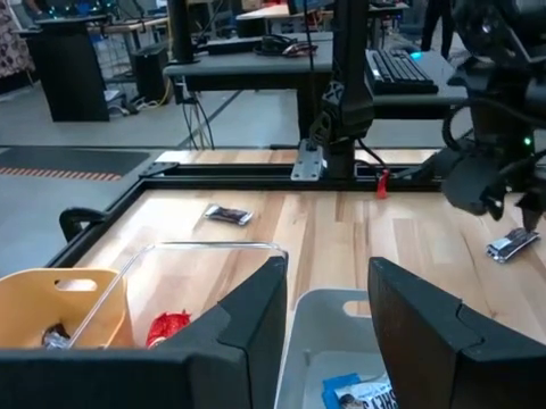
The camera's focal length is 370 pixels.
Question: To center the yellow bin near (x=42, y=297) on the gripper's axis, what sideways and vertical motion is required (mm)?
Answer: 282 to the left and 169 down

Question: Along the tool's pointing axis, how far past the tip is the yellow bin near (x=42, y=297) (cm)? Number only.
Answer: 23.8

